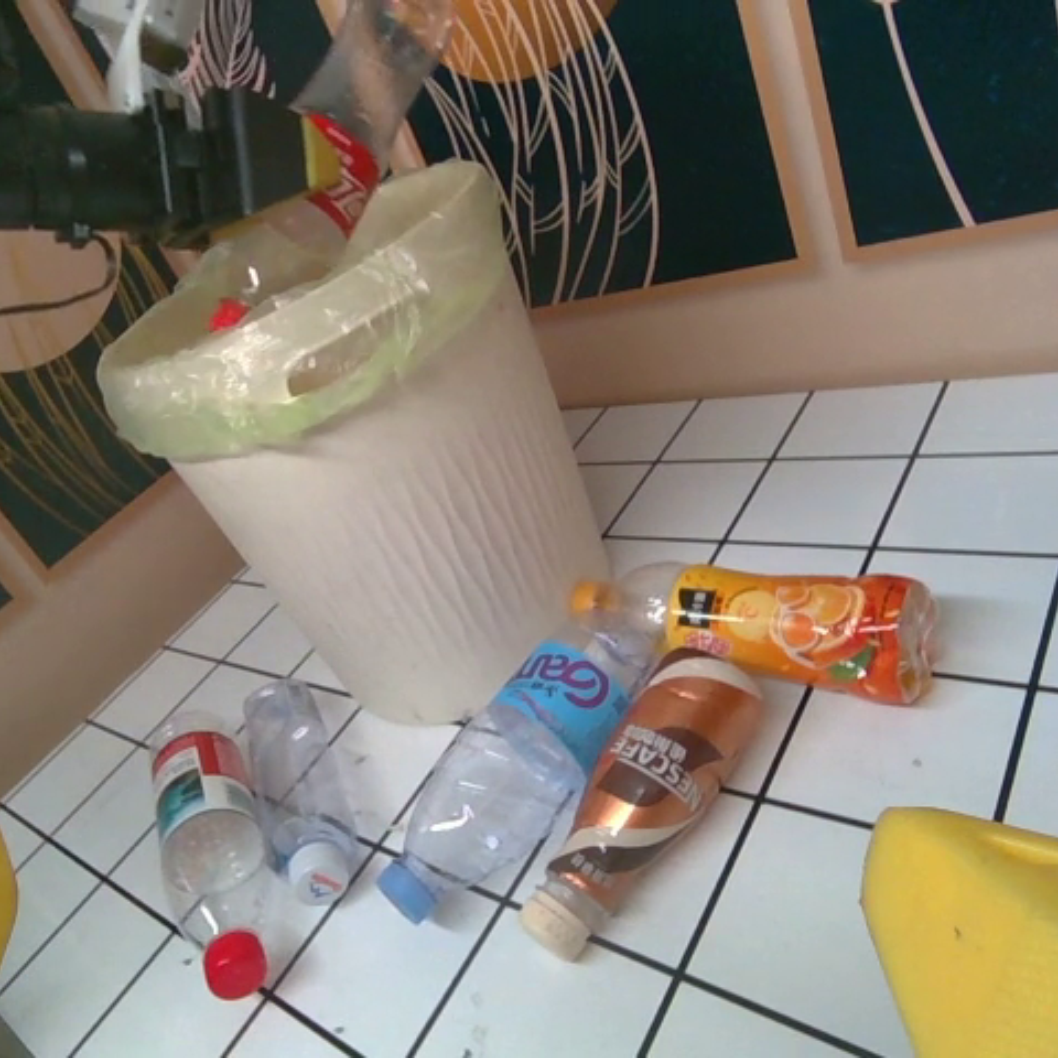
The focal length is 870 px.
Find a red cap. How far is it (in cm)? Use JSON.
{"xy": [236, 968], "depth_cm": 44.6}
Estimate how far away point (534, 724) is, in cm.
47.1
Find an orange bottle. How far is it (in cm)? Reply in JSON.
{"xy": [836, 633], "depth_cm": 43.1}
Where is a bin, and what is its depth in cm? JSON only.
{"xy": [369, 439], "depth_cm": 46.1}
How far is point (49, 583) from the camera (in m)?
0.862
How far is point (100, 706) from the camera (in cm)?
82.2
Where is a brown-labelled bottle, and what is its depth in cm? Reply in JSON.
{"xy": [673, 750], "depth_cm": 41.9}
